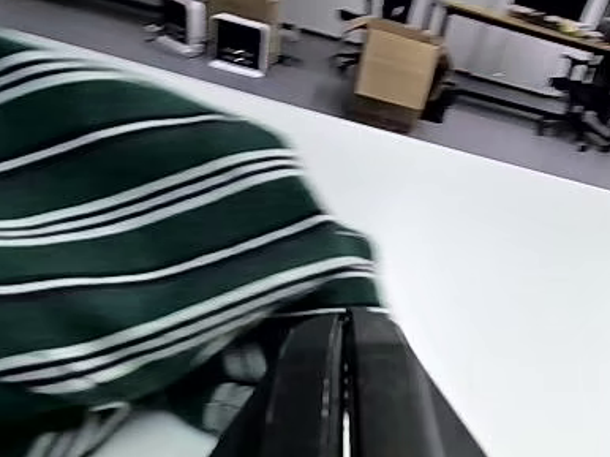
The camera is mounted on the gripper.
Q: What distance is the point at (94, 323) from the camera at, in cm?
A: Estimated at 12.9 cm.
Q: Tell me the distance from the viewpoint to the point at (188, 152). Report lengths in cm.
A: I'd estimate 15.4 cm.
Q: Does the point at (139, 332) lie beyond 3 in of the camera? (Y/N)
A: Y
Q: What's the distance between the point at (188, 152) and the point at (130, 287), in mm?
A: Around 44 mm.
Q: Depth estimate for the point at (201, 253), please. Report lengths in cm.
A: Roughly 14.6 cm.
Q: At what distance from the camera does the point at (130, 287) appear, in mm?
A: Approximately 139 mm.
